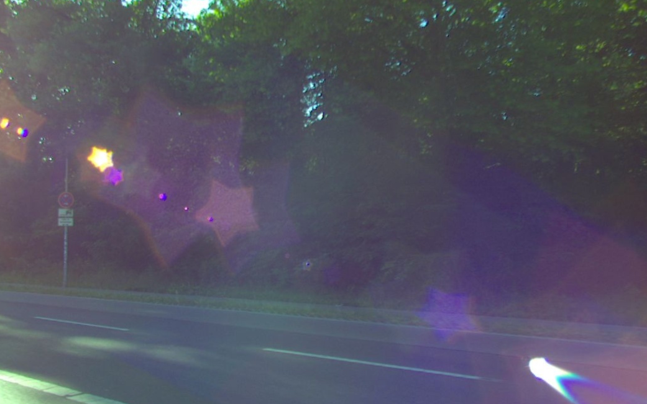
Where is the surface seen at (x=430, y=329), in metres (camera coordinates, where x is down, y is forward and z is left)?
(1.99, 10.10, -1.70)

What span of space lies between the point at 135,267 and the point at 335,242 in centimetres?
1016

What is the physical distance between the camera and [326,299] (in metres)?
17.3

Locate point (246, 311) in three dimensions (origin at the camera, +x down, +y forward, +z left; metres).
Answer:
(2.27, 13.01, 1.64)

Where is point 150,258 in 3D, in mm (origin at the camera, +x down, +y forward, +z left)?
(2274, 25105, 7205)

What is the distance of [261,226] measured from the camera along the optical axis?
1889 centimetres

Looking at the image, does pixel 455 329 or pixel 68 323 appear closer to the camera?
pixel 455 329

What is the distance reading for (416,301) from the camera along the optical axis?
1583cm

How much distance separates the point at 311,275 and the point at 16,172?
2404 cm

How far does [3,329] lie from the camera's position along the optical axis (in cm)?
1047

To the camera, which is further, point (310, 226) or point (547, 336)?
point (310, 226)

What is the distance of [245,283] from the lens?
2044 centimetres

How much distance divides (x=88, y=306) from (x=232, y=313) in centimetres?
403

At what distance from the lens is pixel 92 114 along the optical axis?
22.6 metres

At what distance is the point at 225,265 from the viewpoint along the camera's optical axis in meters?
20.8

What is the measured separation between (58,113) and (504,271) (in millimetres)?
16437

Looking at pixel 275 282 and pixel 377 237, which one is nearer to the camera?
pixel 377 237

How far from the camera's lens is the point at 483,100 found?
15.3 meters

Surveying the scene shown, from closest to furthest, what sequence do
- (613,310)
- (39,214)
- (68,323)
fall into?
(68,323)
(613,310)
(39,214)

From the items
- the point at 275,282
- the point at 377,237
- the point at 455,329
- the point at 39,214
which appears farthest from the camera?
the point at 39,214

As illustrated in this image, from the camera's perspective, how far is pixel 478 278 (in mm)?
17409

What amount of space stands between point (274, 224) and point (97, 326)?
10.2 m

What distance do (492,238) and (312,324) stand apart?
332 inches
